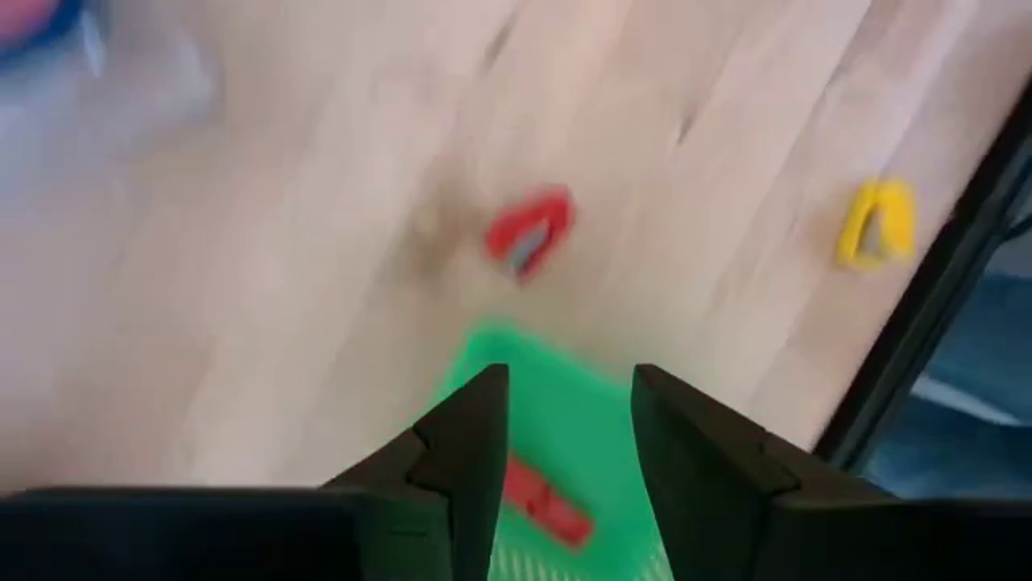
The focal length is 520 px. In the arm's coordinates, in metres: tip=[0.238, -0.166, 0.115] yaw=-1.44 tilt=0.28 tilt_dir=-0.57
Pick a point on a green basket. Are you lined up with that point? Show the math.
Green basket: pixel (571, 433)
Where the gripper would land: (491, 301)
Offset right in the picture ≈ 0.038 m
Offset up in the picture ≈ -0.065 m
Picture right, in the arm's axes = (cos(yaw), sin(yaw)) = (cos(-1.44), sin(-1.44)) = (0.130, -0.991)
Picture up, in the arm's axes = (-sin(yaw), cos(yaw)) = (0.991, 0.130)
Move = offset right · picture right + offset up · picture up = 0.038 · (0.130, -0.991) + (-0.065) · (0.991, 0.130) = (-0.059, -0.046) m
New position = tip + move = (0.238, -0.166) + (-0.059, -0.046) = (0.179, -0.212) m
Length of the move = √((-0.059)² + (-0.046)²) = 0.075 m
Lined up (within 0.02 m)? 0.075 ≥ 0.02, so no
